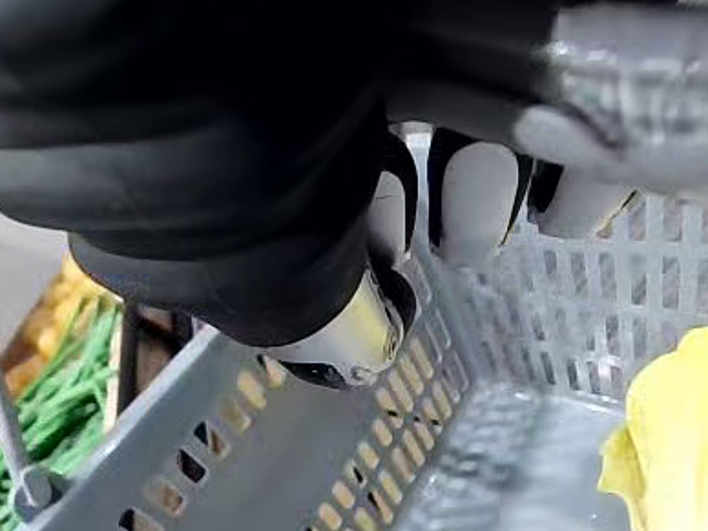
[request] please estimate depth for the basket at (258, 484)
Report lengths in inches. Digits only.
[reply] 9.6
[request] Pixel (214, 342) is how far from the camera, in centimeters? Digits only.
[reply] 22.5
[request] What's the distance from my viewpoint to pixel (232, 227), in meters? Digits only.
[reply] 0.065
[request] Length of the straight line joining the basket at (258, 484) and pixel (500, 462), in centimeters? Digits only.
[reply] 16.6
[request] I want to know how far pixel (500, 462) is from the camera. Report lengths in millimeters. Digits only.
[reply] 335
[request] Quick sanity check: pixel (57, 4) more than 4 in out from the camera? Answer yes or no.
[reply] No.
